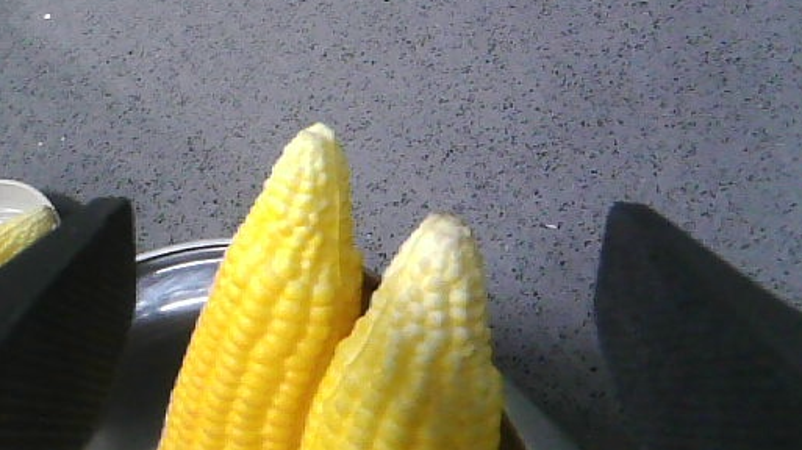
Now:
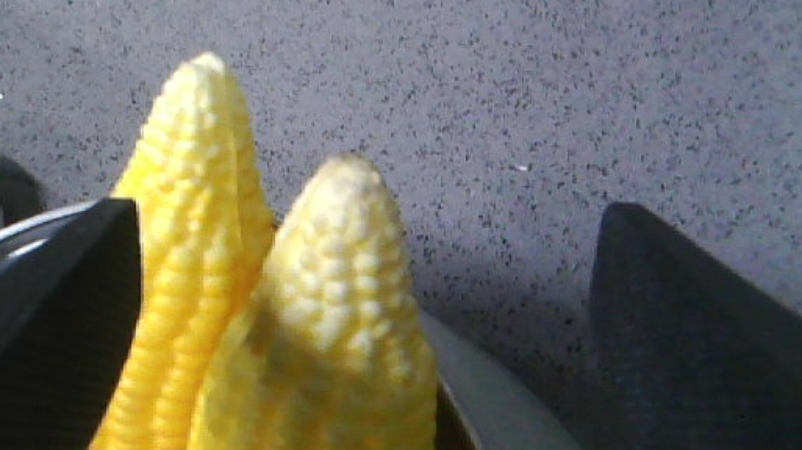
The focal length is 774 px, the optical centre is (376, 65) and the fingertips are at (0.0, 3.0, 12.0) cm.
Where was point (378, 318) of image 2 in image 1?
[465, 341]
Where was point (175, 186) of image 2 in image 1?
[293, 231]
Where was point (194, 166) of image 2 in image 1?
[309, 215]
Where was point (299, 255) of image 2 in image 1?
[407, 289]
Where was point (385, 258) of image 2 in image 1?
[473, 294]
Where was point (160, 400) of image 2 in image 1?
[271, 409]
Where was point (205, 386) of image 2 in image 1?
[321, 395]
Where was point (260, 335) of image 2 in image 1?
[372, 351]
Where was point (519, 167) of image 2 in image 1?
[549, 226]
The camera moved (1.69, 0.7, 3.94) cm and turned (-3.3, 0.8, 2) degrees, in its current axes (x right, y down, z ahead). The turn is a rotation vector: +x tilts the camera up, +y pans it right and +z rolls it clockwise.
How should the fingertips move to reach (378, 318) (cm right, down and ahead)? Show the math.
Match in image 1: (465, 341)
Lens distortion: small
Corrected for the turn = (465, 341) rotated by (3.3, -0.8, -2) degrees = (461, 288)
Shift in x = 461 - 378 = 83 px
Pixels from centre = 461 - 376 = 85 px
Depth = (focal length * move right - pixels from centre * move ahead) / shift = (774 * 1.69 - 85 * 3.94) / 83 = (1308.06 - 334.9) / 83 = 973.16 / 83 = 11.7 cm
Right of the camera = (x - centre x) * depth / focal length = (378 - 376) * 11.7 / 774 = 0.0 cm
Down from the camera = (y - centre y) * depth / focal length = (318 - 65) * 11.7 / 774 = 3.8 cm
From the fingertips = (right, down, depth) - fingertips = (0.0, 3.8, 11.7) - (0.0, 3.0, 12.0) = (0.0, 0.8, -0.3) cm
Between the fingers? yes
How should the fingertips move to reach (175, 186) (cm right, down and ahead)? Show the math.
Match in image 1: (293, 231)
Lens distortion: small
Corrected for the turn = (293, 231) rotated by (3.3, -0.8, -2) degrees = (288, 188)
Shift in x = 288 - 175 = 113 px
Pixels from centre = 288 - 376 = -88 px
Depth = (focal length * move right - pixels from centre * move ahead) / shift = (774 * 1.69 - (-88) * 3.94) / 113 = (1308.06 - (-346.72)) / 113 = 1654.78 / 113 = 14.6 cm
Right of the camera = (x - centre x) * depth / focal length = (175 - 376) * 14.6 / 774 = -3.8 cm
Down from the camera = (y - centre y) * depth / focal length = (186 - 65) * 14.6 / 774 = 2.3 cm
From the fingertips = (right, down, depth) - fingertips = (-3.8, 2.3, 14.6) - (0.0, 3.0, 12.0) = (-3.8, -0.7, 2.6) cm
Between the fingers? no
